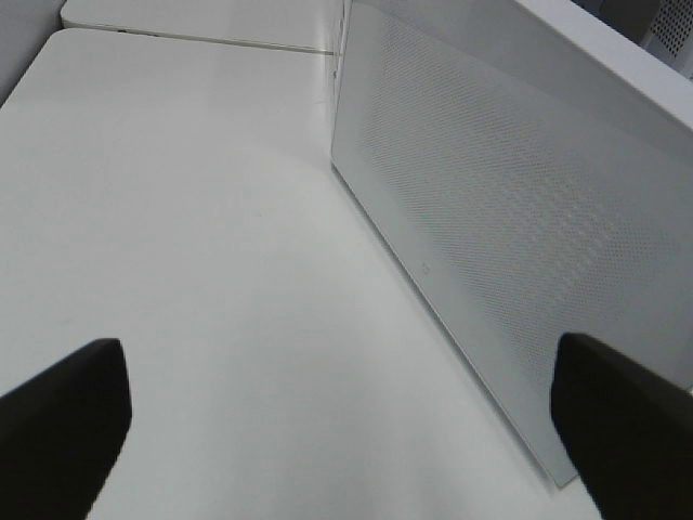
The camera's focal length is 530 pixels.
What's the extra depth of the point at column 62, row 115 beyond the point at column 421, row 88?
(A) 6.3 cm
(B) 18.4 cm
(C) 9.0 cm
(D) 12.9 cm
-> (B) 18.4 cm
What's the extra depth of the door seen at column 509, row 248 beyond the point at column 612, row 297?
(A) 21.0 cm
(B) 11.3 cm
(C) 39.0 cm
(D) 6.1 cm
-> (D) 6.1 cm
What's the extra depth of the point at column 270, row 190 beyond the point at column 200, row 469?
(A) 17.5 cm
(B) 11.2 cm
(C) 27.1 cm
-> (A) 17.5 cm
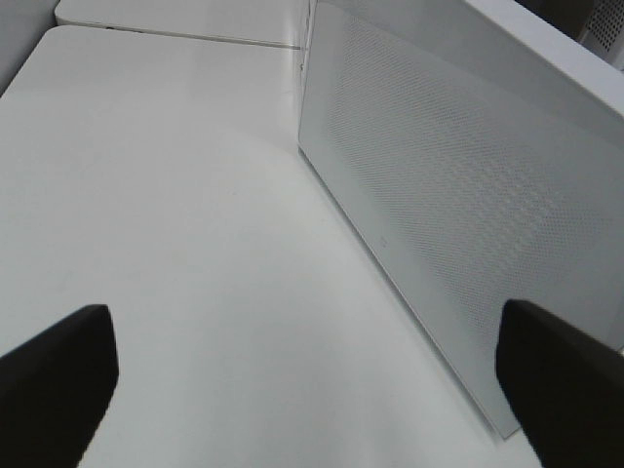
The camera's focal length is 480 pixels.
What's the extra depth of the point at column 425, row 292 beyond the point at column 602, row 430?
(A) 30.7 cm
(B) 52.6 cm
-> (A) 30.7 cm
What's the extra depth of the point at column 298, row 27 beyond the point at column 117, row 237?
(A) 29.1 cm
(B) 15.5 cm
-> (A) 29.1 cm
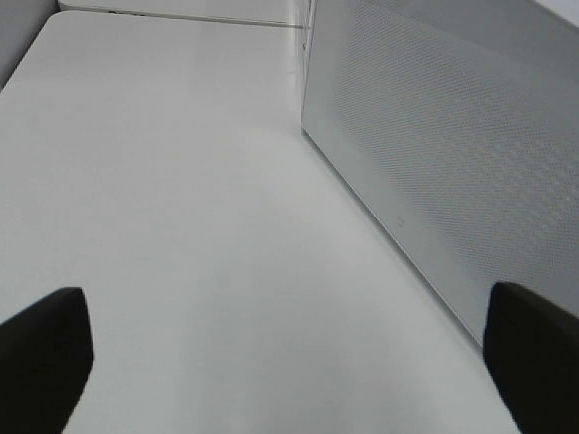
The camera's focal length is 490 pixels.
What's the extra depth of the point at column 98, row 124 beyond the microwave door seen at column 463, row 146?
(A) 19.2 cm
(B) 79.4 cm
(C) 39.1 cm
-> (A) 19.2 cm
